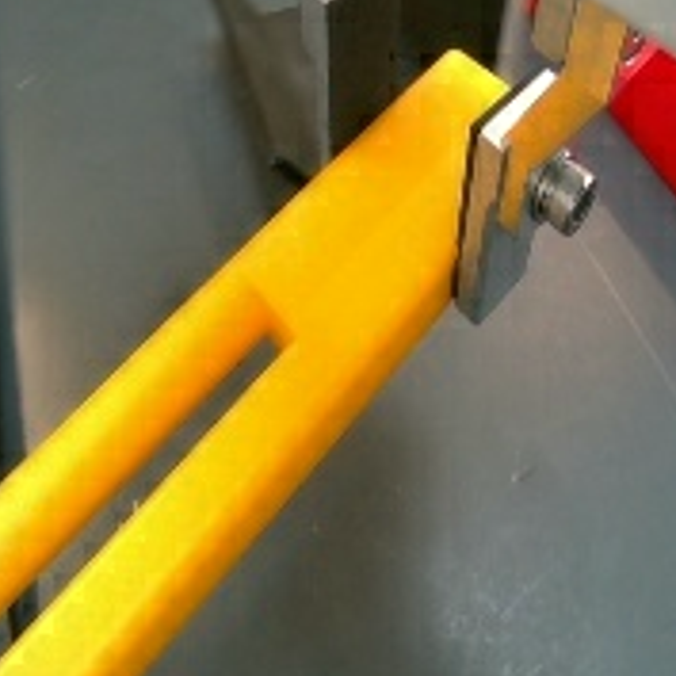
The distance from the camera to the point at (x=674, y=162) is 27.7 cm.
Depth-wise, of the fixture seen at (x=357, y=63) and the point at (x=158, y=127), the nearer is the fixture seen at (x=357, y=63).
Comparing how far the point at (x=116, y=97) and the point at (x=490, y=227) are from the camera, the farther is the point at (x=116, y=97).
